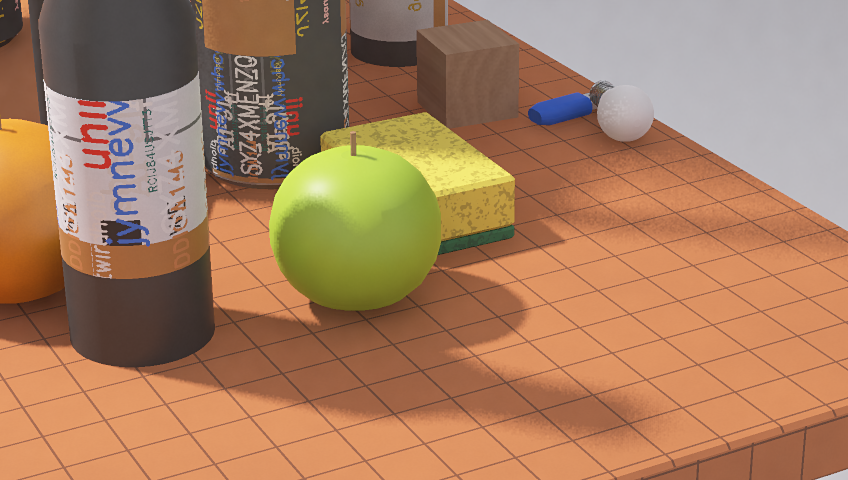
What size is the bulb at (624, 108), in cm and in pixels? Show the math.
Actual span ≈ 2.8 cm
Edges: (616, 86), (635, 139)
Span in the image = √((635 - 616)² + (139 - 86)²) = 56 px
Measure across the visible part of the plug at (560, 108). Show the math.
Actual span ≈ 3.5 cm
Edges: (529, 117), (591, 101)
Span in the image = √((591 - 529)² + (117 - 101)²) = 64 px
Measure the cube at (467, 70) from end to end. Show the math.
Actual span ≈ 5.6 cm
Edges: (467, 23), (468, 125)
Span in the image = √((468 - 467)² + (125 - 23)²) = 102 px
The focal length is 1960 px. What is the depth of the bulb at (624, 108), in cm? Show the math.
Depth = focal length × actual span / span in the image = 1960 × 2.8 / 56 = 98.0 cm
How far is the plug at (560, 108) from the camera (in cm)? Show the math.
Depth = focal length × actual span / span in the image = 1960 × 3.5 / 64 = 107.2 cm
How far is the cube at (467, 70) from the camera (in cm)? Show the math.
Depth = focal length × actual span / span in the image = 1960 × 5.6 / 102 = 107.6 cm
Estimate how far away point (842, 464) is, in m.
0.77
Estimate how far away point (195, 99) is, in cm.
76.6
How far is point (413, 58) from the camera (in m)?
1.09
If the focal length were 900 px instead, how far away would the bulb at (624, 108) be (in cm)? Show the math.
Depth = focal length × actual span / span in the image = 900 × 2.8 / 56 = 45.0 cm
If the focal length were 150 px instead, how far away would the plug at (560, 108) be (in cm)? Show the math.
Depth = focal length × actual span / span in the image = 150 × 3.5 / 64 = 8.2 cm
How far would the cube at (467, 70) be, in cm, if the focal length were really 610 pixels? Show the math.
Depth = focal length × actual span / span in the image = 610 × 5.6 / 102 = 33.5 cm
